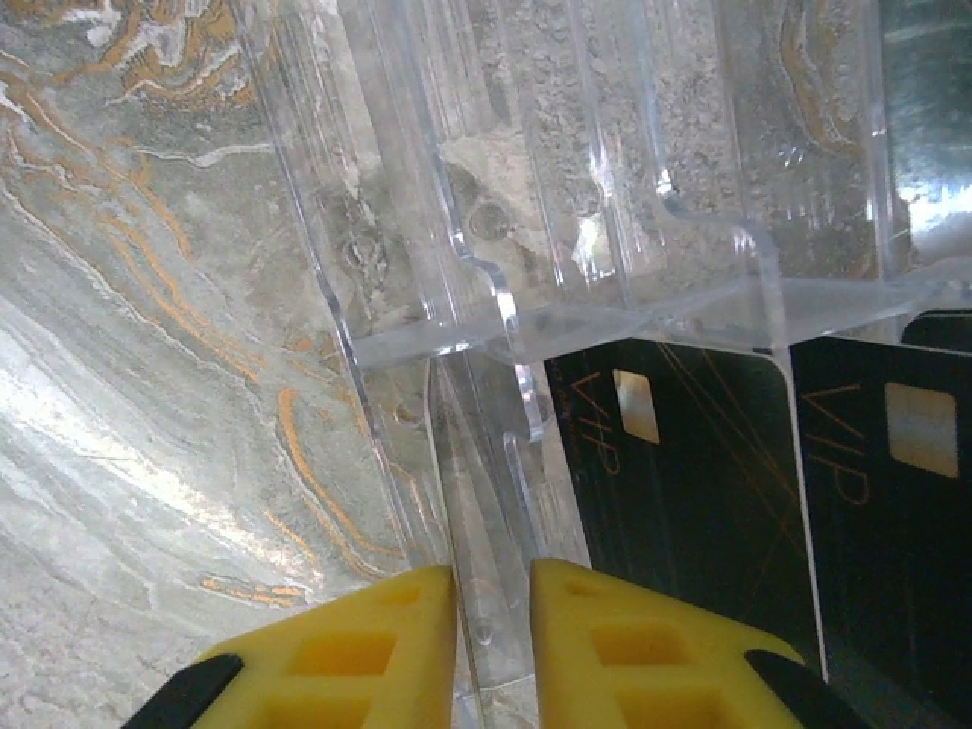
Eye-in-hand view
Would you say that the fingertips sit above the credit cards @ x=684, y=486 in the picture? no
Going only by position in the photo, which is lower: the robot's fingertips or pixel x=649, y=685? pixel x=649, y=685
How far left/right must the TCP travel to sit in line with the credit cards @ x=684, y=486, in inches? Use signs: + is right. 1.2
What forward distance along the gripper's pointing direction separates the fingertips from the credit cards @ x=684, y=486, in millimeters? 5
